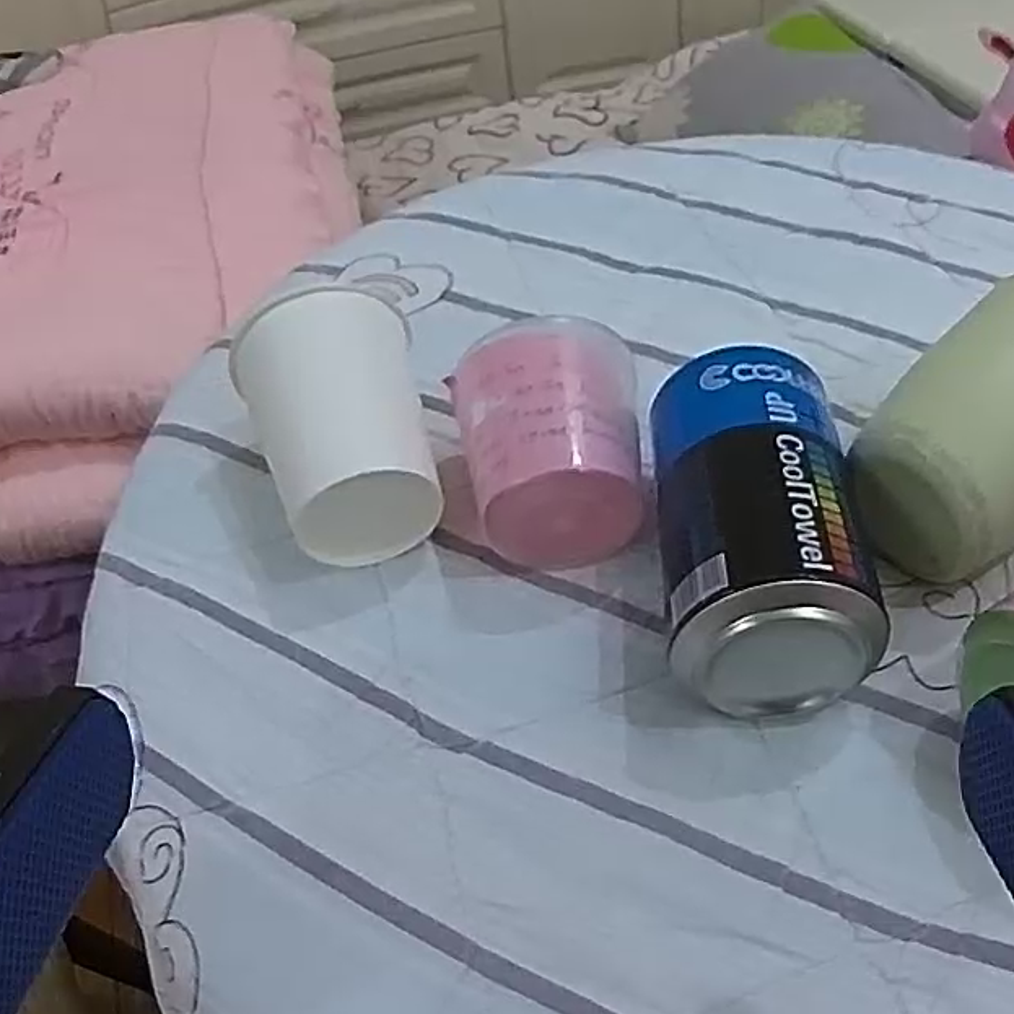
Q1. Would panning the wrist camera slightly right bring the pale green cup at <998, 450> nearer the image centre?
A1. Yes.

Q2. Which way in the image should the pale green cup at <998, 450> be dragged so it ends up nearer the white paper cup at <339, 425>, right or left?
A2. Left.

